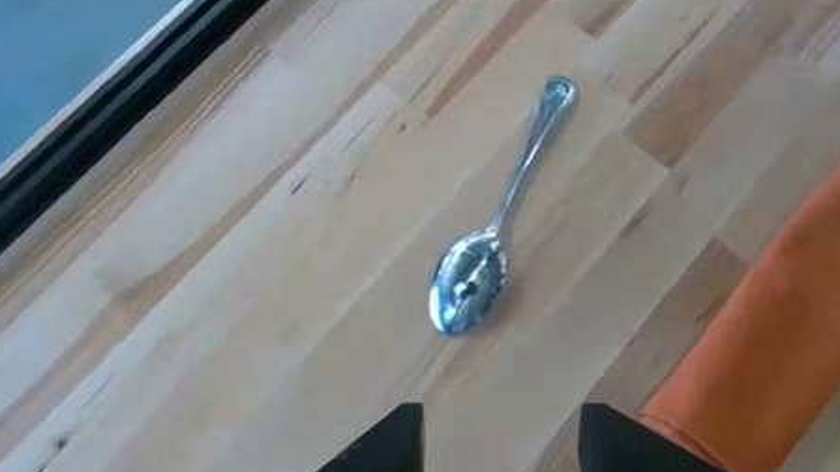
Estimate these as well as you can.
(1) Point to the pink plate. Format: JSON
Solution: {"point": null}
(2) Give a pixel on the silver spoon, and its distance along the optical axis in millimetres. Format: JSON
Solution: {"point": [492, 231], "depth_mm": 365}
